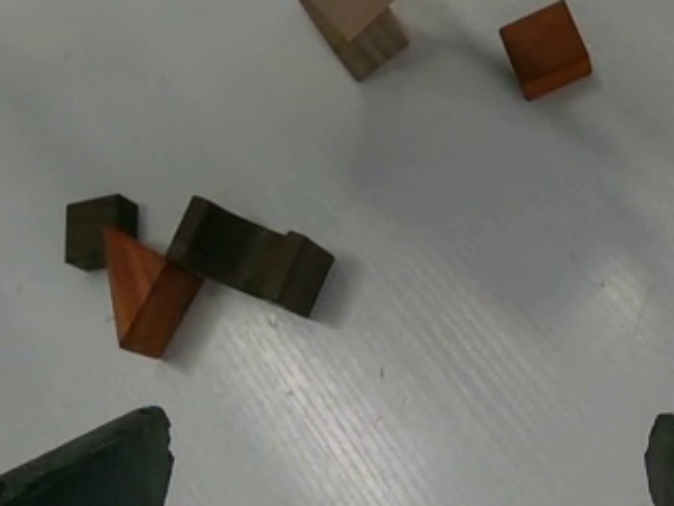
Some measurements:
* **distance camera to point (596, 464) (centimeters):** 29.9
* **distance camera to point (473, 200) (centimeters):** 35.0
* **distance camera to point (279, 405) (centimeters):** 35.7
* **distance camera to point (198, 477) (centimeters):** 36.2
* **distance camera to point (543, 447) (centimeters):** 30.9
